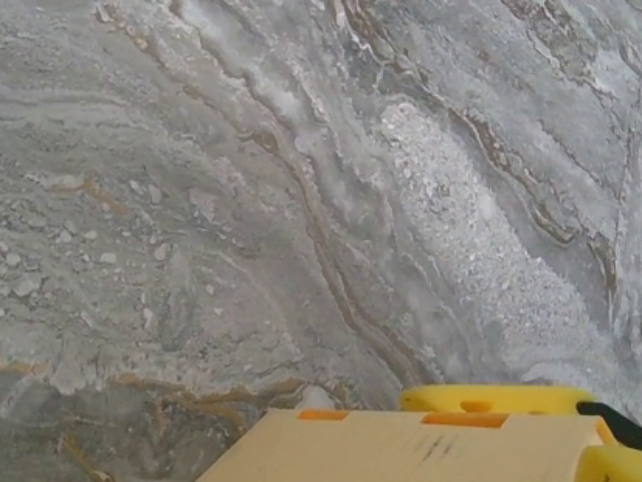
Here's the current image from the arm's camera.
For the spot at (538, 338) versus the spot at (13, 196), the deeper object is the spot at (538, 338).
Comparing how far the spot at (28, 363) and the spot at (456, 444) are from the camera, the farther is the spot at (28, 363).
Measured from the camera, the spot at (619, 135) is 14.2 inches away.
